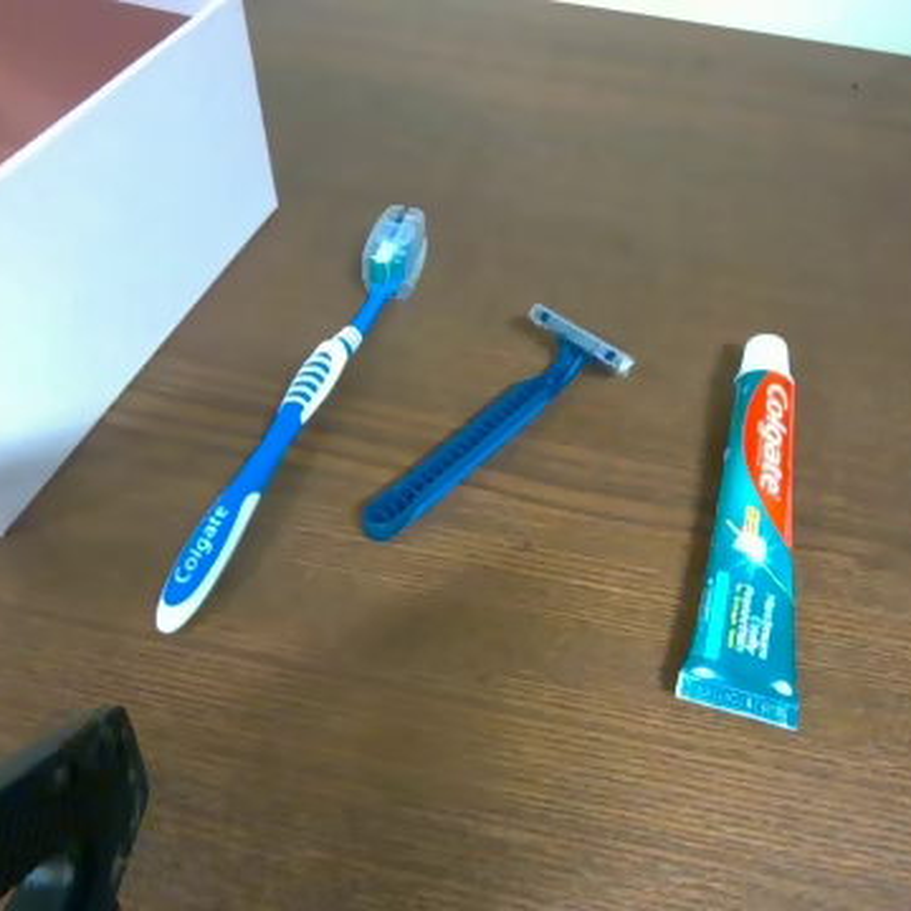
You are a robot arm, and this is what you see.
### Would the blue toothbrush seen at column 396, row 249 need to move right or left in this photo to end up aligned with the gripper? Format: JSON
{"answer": "right"}

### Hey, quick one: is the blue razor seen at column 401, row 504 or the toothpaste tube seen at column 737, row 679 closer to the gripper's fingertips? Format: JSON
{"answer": "toothpaste tube"}

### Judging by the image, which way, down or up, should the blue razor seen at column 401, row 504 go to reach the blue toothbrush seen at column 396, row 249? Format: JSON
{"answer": "up"}

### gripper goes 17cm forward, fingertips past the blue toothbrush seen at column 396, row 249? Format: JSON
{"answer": false}

